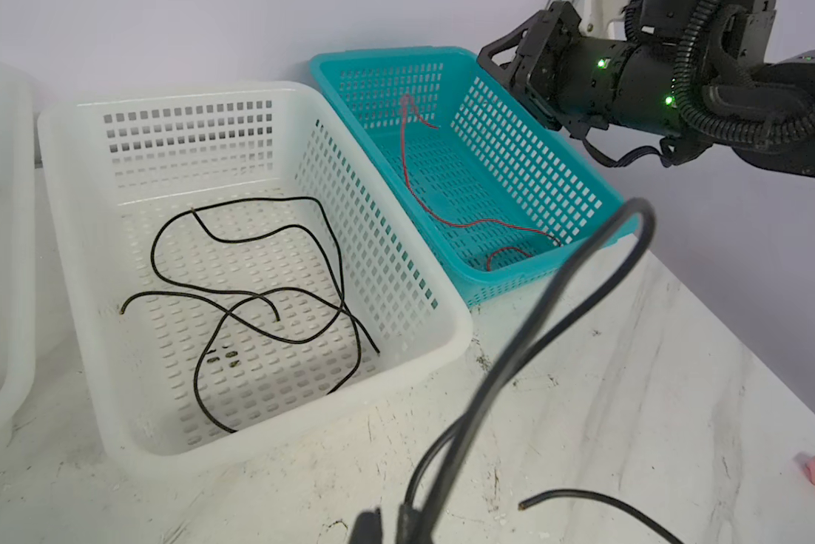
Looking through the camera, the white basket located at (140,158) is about 50cm away.
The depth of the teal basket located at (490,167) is 70cm.
